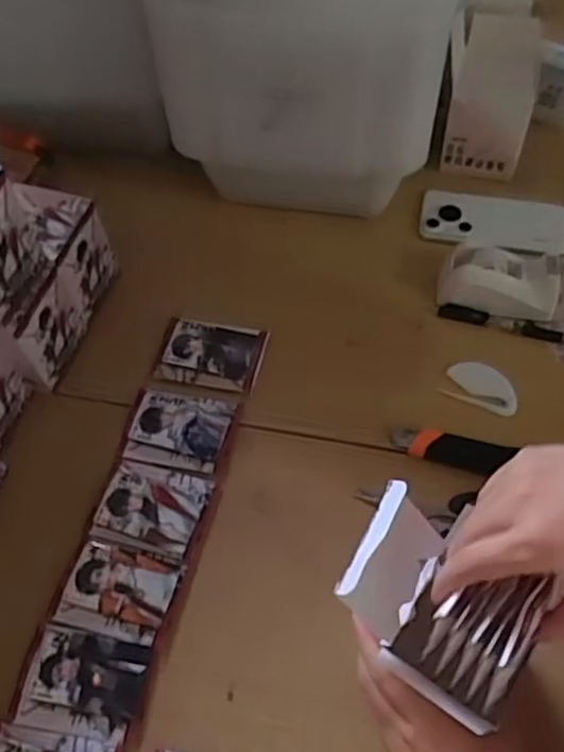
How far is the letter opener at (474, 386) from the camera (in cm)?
66.4
